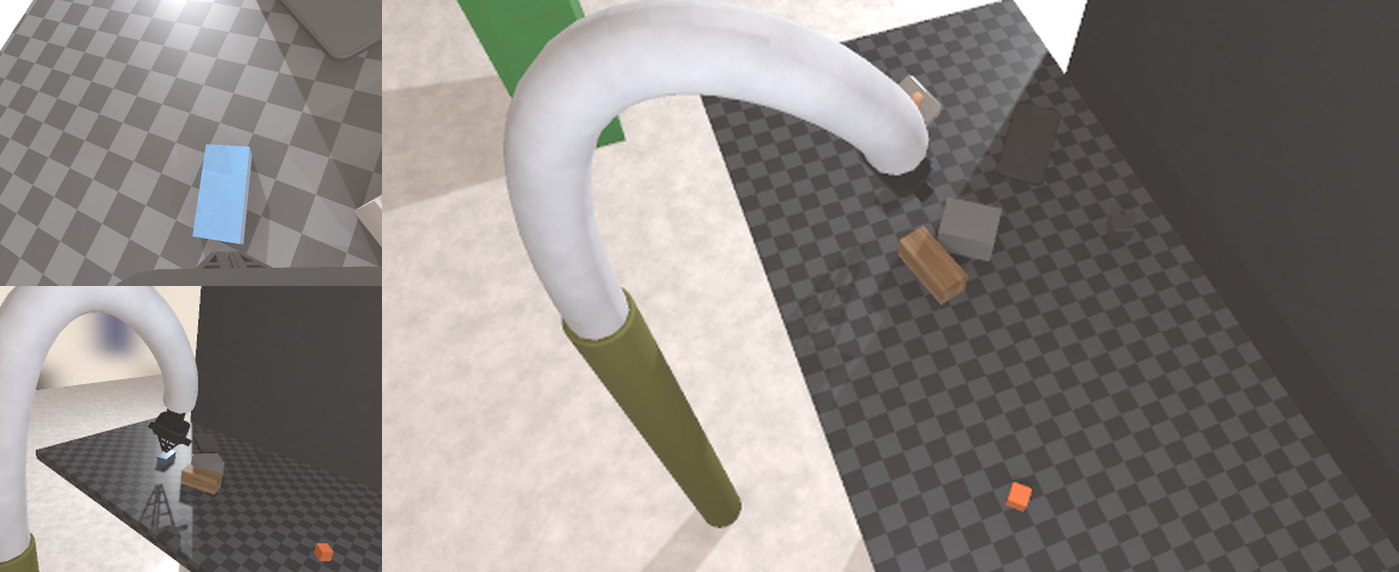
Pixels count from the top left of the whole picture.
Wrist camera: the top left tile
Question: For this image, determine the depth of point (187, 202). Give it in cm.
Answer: 20.3

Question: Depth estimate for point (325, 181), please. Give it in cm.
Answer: 18.3

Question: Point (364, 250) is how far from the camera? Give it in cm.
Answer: 16.5

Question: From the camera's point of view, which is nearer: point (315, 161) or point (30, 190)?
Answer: point (315, 161)

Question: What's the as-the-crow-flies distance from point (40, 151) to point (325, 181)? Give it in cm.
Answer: 23.3

